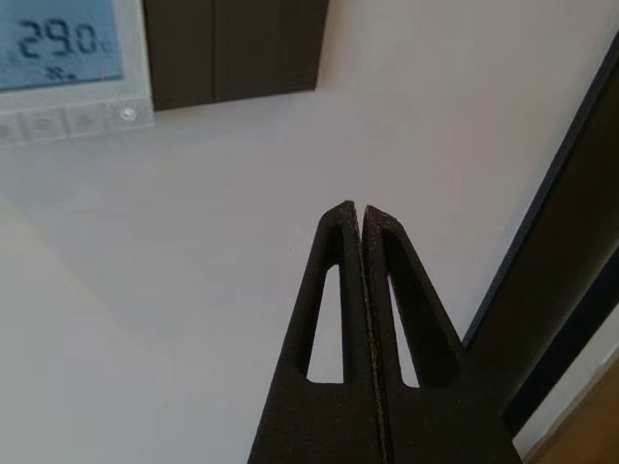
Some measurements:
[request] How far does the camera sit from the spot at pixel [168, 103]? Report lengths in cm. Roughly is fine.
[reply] 26
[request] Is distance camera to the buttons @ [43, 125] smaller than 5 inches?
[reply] no
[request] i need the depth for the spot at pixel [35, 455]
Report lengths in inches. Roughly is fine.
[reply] 16
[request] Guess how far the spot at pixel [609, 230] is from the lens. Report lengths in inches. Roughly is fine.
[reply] 25
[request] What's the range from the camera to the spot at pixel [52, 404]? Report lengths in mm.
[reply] 369
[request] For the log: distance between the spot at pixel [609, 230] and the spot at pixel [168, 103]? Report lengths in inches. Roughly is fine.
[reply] 22
